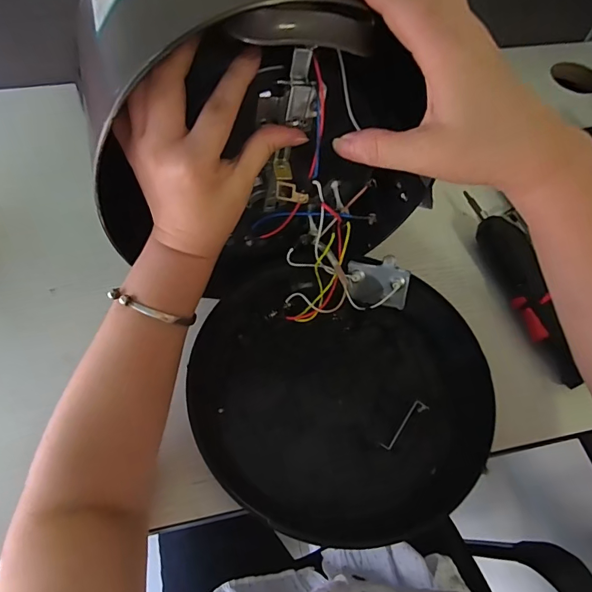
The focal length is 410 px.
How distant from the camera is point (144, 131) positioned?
0.821 ft

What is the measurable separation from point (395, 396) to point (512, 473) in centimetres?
42.8

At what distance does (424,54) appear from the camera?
21.9 cm

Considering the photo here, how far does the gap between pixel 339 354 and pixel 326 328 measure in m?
0.030

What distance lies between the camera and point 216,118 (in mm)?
247

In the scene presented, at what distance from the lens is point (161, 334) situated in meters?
0.280

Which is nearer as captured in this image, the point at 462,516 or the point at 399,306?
the point at 399,306

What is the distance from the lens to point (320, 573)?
490 millimetres

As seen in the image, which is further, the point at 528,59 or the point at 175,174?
the point at 528,59

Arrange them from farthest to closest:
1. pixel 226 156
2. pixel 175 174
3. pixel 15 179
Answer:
1. pixel 15 179
2. pixel 226 156
3. pixel 175 174

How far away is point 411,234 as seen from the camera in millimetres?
499

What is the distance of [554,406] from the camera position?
1.259 ft

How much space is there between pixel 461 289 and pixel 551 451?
0.325 m

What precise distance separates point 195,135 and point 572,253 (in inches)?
8.91

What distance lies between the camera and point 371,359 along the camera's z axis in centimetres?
38.9

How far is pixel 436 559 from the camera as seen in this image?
0.453m

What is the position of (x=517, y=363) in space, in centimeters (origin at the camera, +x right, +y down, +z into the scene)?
(22.7, 7.2, 41.8)

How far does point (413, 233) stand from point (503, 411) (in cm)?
22.2

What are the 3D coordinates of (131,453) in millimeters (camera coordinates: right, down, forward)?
(-114, 110, 268)

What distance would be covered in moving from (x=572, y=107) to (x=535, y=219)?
1.761 feet

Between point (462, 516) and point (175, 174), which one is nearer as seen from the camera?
point (175, 174)

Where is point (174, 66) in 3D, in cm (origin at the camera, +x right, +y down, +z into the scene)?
(-6.8, -12.6, 24.2)

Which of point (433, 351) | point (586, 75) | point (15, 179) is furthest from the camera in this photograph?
point (586, 75)
